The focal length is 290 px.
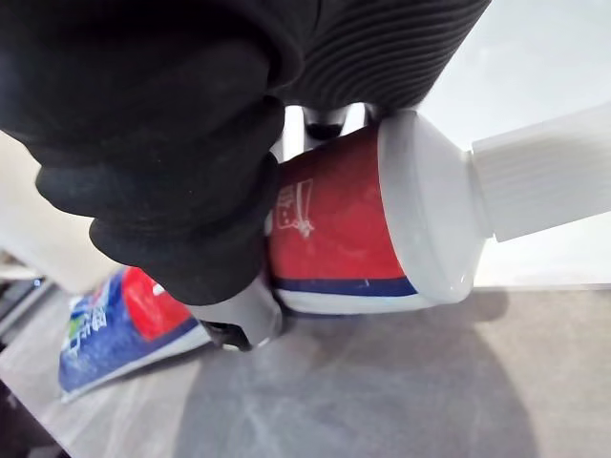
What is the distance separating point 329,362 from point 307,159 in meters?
0.071

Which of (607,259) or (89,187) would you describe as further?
(607,259)

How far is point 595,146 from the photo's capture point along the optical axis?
6.7cm

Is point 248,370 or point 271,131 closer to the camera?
point 271,131

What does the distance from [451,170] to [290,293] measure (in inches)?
2.35

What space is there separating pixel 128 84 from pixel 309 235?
0.056m

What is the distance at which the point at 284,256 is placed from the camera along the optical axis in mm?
91

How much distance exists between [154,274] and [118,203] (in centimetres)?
2.5

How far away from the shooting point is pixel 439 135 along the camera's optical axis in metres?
0.078

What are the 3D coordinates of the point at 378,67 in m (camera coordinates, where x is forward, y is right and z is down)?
(0.070, 0.020, -0.042)

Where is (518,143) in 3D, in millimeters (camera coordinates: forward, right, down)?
(76, 59, -26)

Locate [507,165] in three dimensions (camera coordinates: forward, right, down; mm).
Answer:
(76, 55, -20)

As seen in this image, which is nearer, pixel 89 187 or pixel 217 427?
pixel 89 187

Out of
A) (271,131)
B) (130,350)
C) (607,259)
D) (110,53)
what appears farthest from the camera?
(130,350)

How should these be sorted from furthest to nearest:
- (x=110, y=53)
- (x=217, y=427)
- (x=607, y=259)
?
(x=217, y=427)
(x=607, y=259)
(x=110, y=53)

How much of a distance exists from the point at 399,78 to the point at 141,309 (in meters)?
0.128

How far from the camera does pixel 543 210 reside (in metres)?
0.075

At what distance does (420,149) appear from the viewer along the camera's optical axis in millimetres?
73

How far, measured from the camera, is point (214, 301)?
0.085 m

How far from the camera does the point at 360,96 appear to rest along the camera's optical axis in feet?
0.256

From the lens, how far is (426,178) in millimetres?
72

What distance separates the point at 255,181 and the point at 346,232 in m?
0.028

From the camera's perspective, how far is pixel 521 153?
74 mm
